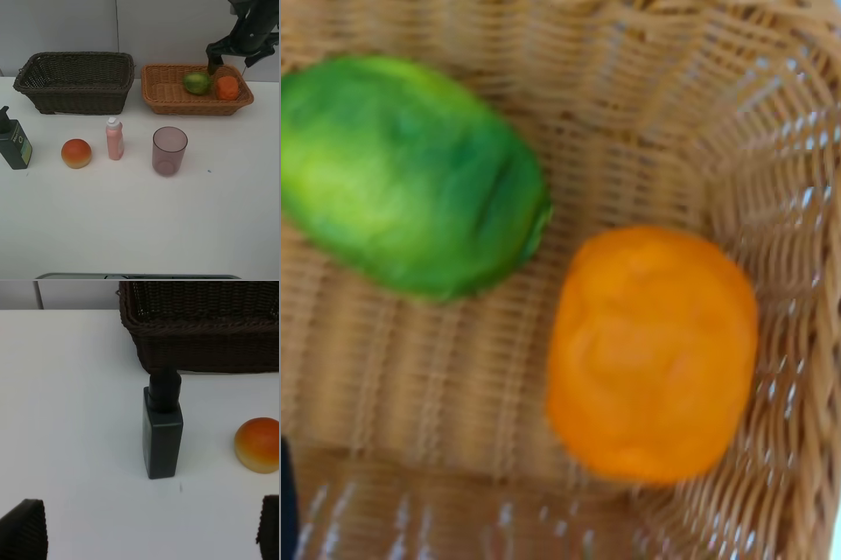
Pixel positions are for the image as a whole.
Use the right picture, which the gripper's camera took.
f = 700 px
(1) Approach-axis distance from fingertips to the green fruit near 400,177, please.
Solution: Approximately 0.087 metres
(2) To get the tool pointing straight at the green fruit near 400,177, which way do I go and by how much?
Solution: Left by 0.044 metres and up by 0.029 metres
